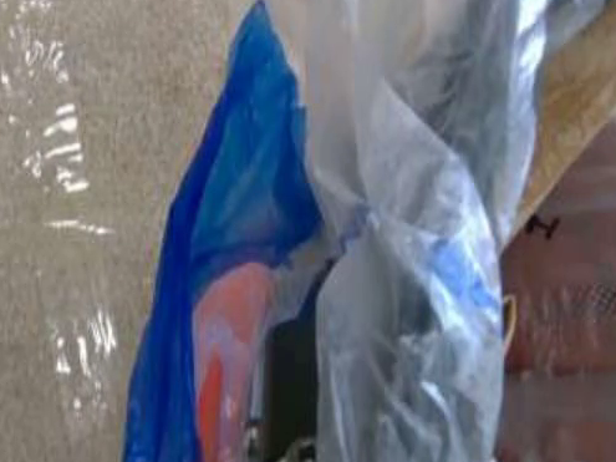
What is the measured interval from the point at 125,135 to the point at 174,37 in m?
0.076

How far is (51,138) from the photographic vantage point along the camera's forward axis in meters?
0.413

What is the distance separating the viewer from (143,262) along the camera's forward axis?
42.1cm

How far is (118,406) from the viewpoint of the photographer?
0.390 meters

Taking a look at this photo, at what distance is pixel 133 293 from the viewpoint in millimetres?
412

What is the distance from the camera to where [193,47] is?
48.1 centimetres

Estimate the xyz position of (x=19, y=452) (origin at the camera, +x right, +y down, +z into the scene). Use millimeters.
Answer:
(-175, 101, 357)

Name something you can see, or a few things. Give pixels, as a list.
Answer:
- clear liner bag [407, 274]

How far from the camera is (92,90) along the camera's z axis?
0.435 m

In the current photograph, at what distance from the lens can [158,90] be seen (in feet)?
1.505

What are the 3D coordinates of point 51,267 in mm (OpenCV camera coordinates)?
(-167, 18, 392)

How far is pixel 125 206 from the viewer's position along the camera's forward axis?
1.393 feet
